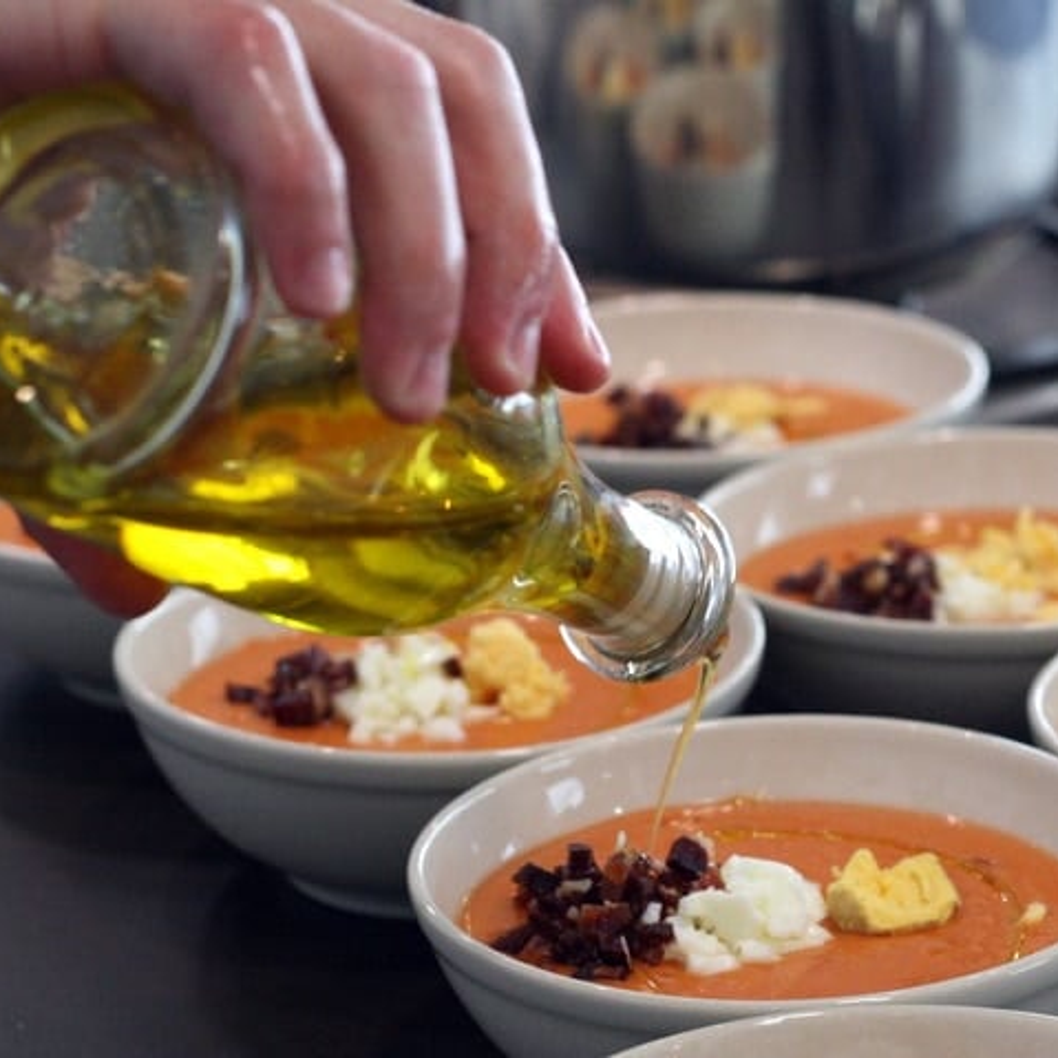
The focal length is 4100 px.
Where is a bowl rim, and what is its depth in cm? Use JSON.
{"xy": [692, 1006], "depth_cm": 77.9}
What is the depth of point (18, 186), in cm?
70.9
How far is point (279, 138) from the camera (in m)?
0.691
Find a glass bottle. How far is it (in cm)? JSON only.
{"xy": [252, 411], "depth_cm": 72.0}
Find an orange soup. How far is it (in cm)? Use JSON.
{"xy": [820, 855], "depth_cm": 90.1}
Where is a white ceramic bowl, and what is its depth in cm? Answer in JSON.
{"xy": [319, 785], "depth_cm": 88.6}
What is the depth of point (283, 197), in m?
0.689
